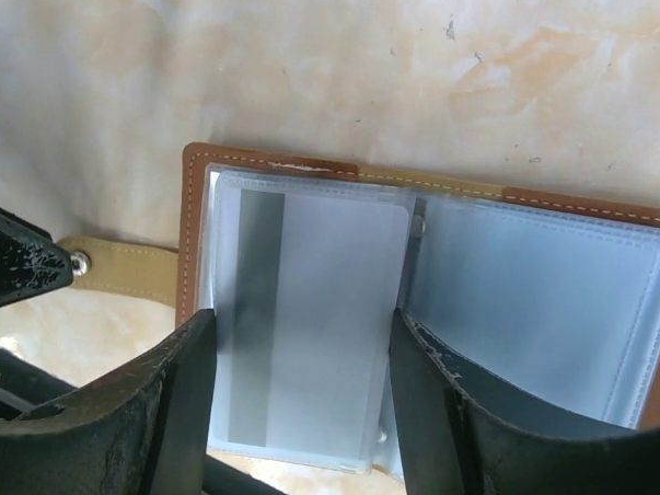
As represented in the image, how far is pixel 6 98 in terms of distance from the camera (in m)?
0.177

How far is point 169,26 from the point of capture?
160 millimetres

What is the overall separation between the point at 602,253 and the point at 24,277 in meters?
0.172

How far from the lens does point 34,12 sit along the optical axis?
0.169 meters

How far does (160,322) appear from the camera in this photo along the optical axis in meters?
0.183

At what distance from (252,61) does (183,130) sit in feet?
0.113

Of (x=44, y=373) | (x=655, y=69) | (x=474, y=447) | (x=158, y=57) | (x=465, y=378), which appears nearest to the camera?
(x=474, y=447)

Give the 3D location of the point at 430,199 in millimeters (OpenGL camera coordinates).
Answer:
(29, 14, -140)

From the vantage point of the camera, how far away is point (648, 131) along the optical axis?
13.9cm

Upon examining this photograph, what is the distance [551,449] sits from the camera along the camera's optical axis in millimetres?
48

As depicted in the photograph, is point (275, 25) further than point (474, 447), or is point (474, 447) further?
point (275, 25)

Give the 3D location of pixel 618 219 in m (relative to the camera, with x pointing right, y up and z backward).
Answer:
(0.084, 0.008, -0.138)

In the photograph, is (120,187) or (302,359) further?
(120,187)

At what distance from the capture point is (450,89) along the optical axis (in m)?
0.147

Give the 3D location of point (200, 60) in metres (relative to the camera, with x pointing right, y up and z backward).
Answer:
(-0.044, 0.064, -0.161)

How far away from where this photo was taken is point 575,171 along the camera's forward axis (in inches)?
5.71

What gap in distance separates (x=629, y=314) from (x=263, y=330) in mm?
107

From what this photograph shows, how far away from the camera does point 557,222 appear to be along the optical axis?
13.4 centimetres

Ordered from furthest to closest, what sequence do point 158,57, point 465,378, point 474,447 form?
1. point 158,57
2. point 465,378
3. point 474,447

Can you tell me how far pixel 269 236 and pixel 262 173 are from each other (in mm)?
20

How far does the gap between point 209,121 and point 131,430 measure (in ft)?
0.390

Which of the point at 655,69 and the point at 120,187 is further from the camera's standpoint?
the point at 120,187

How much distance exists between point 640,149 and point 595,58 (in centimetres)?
3.0
